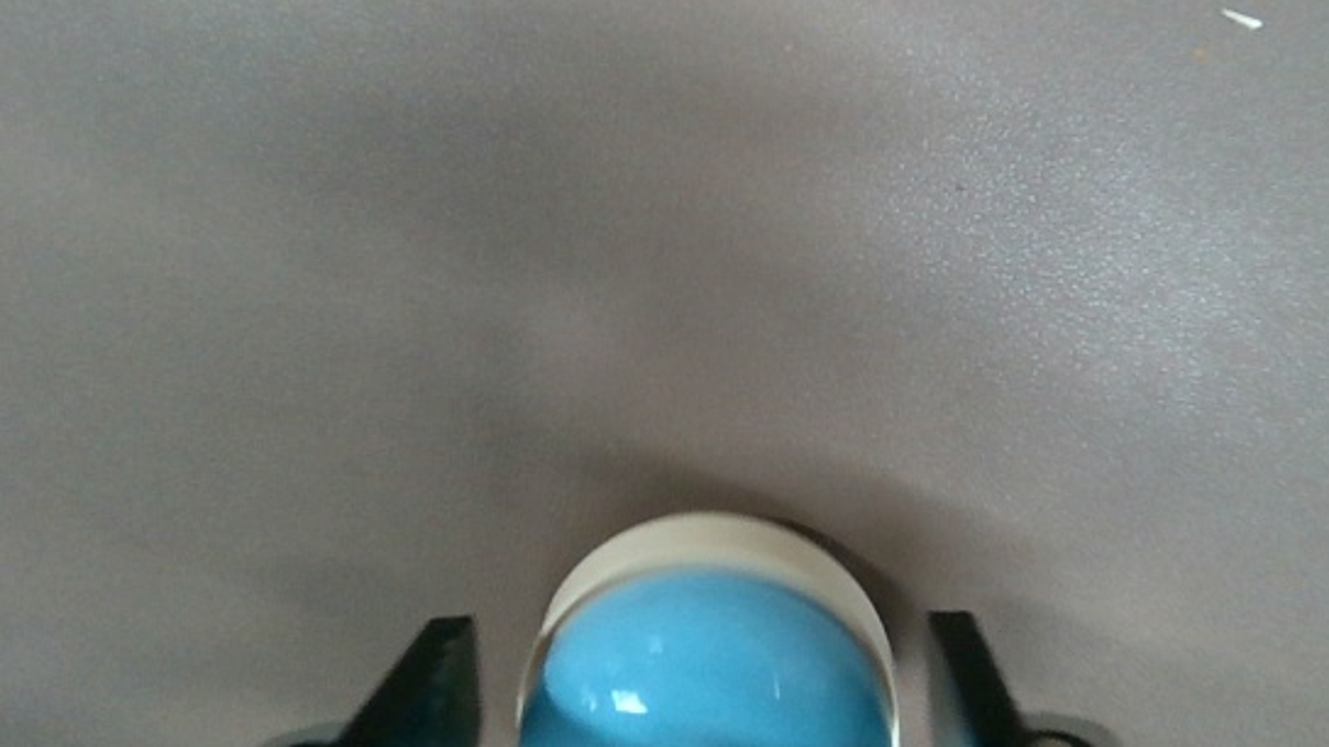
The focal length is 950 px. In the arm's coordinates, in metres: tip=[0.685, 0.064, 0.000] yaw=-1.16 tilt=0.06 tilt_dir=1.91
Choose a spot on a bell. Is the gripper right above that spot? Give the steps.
Bell: pixel (709, 714)
Going straight down, the gripper lands at: (701, 645)
Error right in the image ≈ 0.005 m
Error up in the image ≈ 0.007 m, ignoring height (the point only appears below the landing spot because of the viewpoint)
Image right, in the arm's axes = (cos(yaw), sin(yaw)) = (cos(-1.16), sin(-1.16)) = (0.399, -0.917)
Image up, in the arm's axes = (-sin(yaw), cos(yaw)) = (0.917, 0.399)
Move = error right × image right + error up × image up = 0.005 × (0.399, -0.917) + 0.007 × (0.917, 0.399) = (0.008, -0.002) m
Target = tip + move = (0.685, 0.064) + (0.008, -0.002) = (0.693, 0.062) m
Length of the move = √(0.008² + (-0.002)²) = 0.008 m
Lined up (within 0.02 m)? 0.008 < 0.02, so yes
